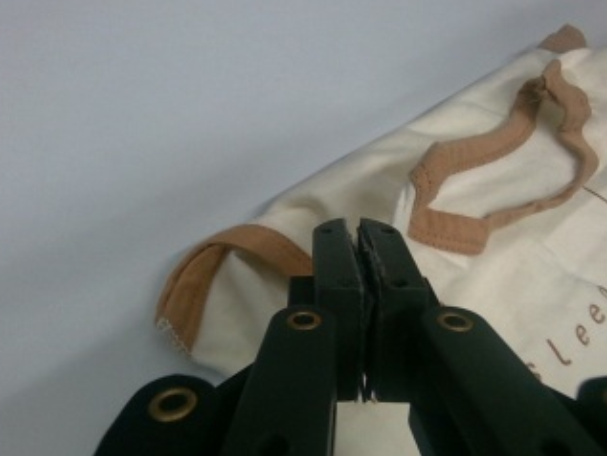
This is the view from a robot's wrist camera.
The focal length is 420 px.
whether the point at (31, 144) is farther from the viewer than the point at (242, 46)
Format: JSON

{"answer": false}

The point at (391, 376) is less than 4 cm from camera, true? Format: JSON

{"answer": false}

I'd like the distance from the camera to the point at (253, 127). Report lengths in centimetres. Roughly is fine. Format: JSON

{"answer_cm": 18}

How much distance lies between the point at (115, 100) and the point at (253, 127), point to point in centimetres? Roughly is fine. Format: JSON

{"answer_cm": 6}

The point at (81, 75) is it farther from camera than the point at (437, 228)? Format: JSON

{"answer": true}

